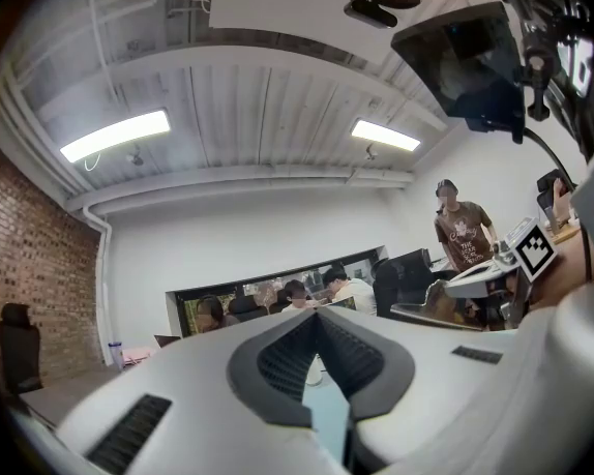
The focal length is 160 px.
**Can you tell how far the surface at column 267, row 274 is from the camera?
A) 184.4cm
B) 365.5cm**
A

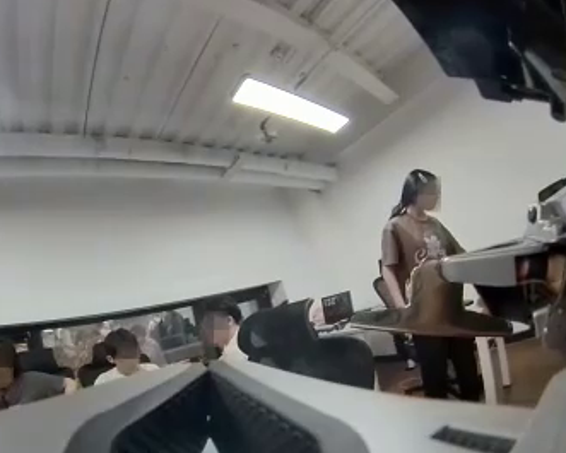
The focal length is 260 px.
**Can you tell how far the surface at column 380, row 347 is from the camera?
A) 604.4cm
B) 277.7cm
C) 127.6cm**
B

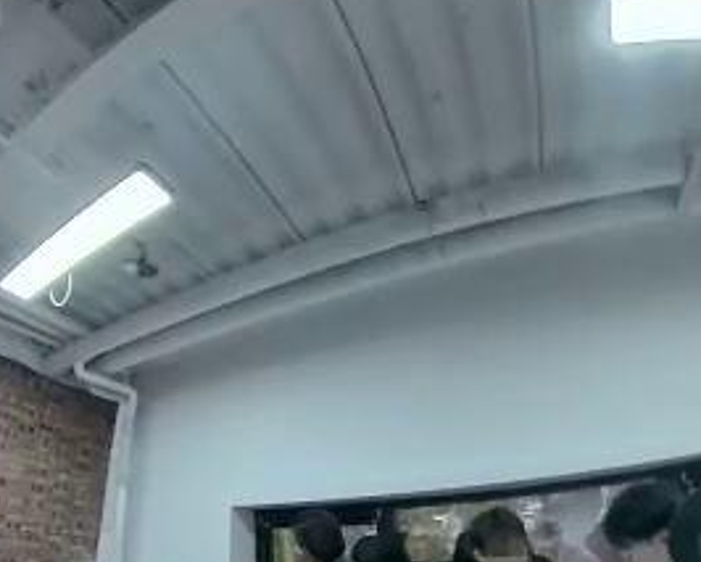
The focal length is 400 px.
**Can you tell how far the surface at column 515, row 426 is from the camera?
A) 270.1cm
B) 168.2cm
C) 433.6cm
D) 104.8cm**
B

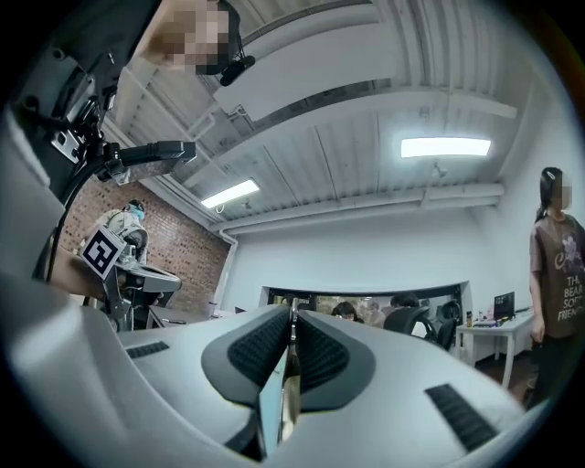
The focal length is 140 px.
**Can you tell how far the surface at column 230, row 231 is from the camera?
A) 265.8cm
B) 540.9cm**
A

